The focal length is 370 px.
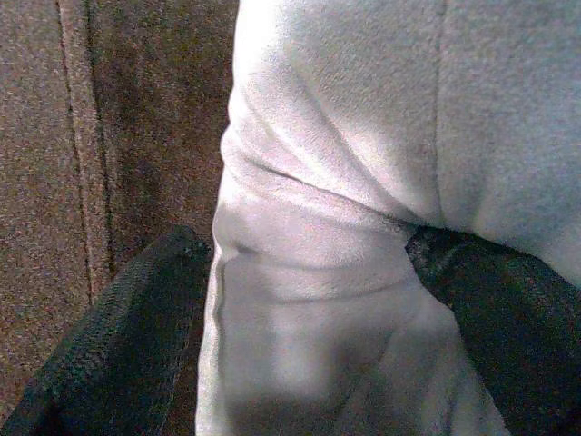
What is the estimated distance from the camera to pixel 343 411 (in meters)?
0.098

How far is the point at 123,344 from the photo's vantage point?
0.065 meters

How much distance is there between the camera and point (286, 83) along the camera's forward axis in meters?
0.078

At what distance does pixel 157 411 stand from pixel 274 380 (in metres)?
0.035

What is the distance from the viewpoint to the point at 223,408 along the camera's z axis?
9.9 centimetres

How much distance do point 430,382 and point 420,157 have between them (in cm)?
6.1

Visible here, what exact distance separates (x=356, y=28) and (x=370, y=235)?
0.166ft

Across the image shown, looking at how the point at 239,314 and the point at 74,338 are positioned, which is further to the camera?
the point at 239,314

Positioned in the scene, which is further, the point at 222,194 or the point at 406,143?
the point at 222,194

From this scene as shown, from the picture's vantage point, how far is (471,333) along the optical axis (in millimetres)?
87

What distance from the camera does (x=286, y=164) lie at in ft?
0.311

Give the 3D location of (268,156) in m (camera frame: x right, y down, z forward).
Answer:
(-0.007, -0.016, 0.096)

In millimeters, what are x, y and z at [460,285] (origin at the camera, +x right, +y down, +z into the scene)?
(40, 16, 91)

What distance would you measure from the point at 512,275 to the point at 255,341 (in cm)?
6.5

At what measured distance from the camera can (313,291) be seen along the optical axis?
0.327 ft

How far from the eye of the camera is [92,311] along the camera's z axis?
0.224 ft
